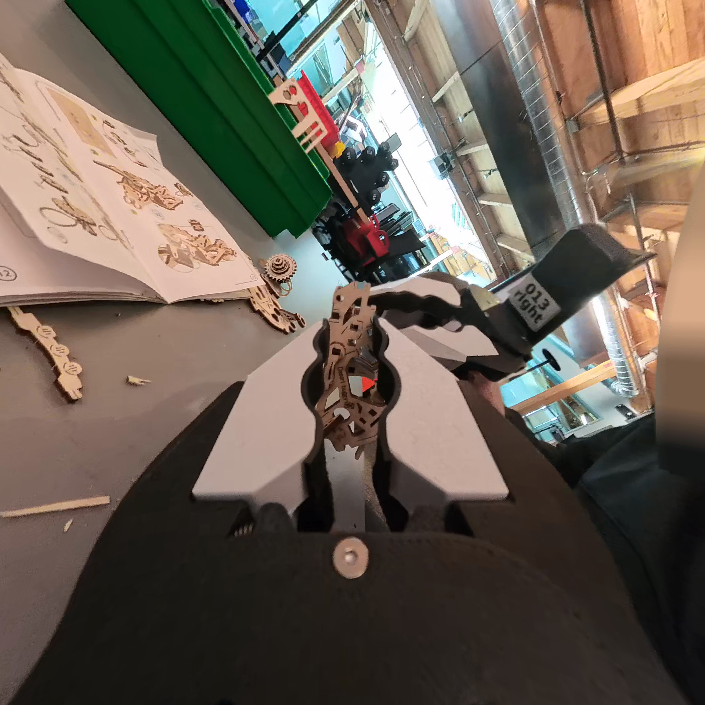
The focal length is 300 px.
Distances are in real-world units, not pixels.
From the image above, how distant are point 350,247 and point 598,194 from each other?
340.5cm

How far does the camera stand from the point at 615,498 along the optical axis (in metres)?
0.24

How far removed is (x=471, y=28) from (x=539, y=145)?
1396 mm

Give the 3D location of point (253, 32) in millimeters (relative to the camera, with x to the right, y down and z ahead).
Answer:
(-968, -3145, 2904)

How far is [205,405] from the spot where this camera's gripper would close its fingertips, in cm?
9.6

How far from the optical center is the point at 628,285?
4.17m

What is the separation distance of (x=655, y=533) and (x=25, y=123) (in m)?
0.43

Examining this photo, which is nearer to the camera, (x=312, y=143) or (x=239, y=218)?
(x=239, y=218)

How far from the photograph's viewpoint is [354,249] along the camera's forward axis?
8.032ft

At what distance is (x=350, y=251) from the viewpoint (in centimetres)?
244.8

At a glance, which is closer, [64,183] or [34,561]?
[34,561]

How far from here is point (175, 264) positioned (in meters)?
0.20

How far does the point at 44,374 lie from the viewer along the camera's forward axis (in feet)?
0.37

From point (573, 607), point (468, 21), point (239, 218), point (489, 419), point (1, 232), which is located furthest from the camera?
point (468, 21)

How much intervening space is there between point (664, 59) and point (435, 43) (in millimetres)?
3841

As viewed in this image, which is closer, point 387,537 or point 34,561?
point 387,537

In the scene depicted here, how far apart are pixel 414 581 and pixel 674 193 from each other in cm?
476.8

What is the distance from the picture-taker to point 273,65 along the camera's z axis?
377.8 centimetres

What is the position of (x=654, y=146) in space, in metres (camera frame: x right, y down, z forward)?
(3.031, -2.067, 2.965)

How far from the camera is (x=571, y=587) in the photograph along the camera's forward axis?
1.93 inches

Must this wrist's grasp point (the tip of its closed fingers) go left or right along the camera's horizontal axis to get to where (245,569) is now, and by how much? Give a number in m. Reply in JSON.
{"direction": "left", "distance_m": 0.017}

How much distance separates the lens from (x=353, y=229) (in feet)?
7.81

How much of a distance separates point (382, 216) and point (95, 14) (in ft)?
12.23

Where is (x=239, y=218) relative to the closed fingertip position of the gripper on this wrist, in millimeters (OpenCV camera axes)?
(-134, -142, 197)

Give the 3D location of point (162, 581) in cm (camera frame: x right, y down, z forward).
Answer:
(-3.0, 3.6, 4.7)

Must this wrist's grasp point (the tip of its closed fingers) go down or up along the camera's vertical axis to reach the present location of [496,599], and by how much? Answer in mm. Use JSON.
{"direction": "down", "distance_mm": 53}

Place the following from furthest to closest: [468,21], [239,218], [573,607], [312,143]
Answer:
[468,21] > [312,143] > [239,218] > [573,607]
